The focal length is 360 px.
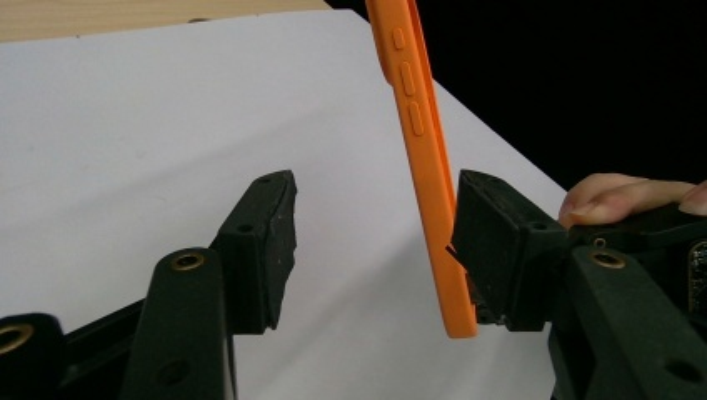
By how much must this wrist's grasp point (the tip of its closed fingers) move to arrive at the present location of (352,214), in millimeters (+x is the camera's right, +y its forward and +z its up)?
(-10, 210, -6)

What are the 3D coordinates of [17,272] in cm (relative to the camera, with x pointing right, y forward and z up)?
(-18.5, 19.9, -4.1)

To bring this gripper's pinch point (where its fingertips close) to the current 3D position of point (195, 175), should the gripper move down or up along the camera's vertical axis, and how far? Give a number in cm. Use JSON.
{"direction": "up", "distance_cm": 2.5}

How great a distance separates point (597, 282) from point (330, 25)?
52.7cm

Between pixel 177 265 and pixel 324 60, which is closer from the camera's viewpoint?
pixel 177 265

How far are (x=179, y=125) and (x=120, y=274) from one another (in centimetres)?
13.8

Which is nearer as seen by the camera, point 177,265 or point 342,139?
point 177,265

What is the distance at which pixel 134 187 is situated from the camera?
256 millimetres

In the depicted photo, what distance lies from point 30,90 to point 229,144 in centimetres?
14.5

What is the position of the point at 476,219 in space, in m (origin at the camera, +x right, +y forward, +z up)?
(0.033, 0.094, -0.005)

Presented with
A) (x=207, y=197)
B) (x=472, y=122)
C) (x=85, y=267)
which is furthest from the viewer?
(x=472, y=122)

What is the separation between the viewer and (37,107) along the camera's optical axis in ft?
0.859

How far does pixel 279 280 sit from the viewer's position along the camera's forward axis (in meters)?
0.088

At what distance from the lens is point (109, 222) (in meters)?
0.234

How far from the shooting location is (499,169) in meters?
0.467

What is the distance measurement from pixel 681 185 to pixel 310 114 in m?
0.303

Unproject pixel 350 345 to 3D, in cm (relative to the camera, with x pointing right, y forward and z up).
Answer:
(0.0, 25.0, -10.2)

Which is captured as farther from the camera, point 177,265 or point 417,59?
point 417,59

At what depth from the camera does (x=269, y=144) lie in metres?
0.332

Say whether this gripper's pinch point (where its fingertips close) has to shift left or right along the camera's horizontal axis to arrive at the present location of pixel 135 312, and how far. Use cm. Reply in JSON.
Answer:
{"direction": "left", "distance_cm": 5.3}

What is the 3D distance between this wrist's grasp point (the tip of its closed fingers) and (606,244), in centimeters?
11.6

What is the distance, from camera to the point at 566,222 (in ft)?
0.579

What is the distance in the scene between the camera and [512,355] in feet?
0.987

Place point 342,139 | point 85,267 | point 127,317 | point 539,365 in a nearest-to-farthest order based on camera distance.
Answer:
point 127,317, point 85,267, point 539,365, point 342,139

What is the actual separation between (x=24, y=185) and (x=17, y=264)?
0.182ft

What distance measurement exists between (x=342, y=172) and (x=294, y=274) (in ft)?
0.397

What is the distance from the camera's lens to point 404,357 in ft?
0.856
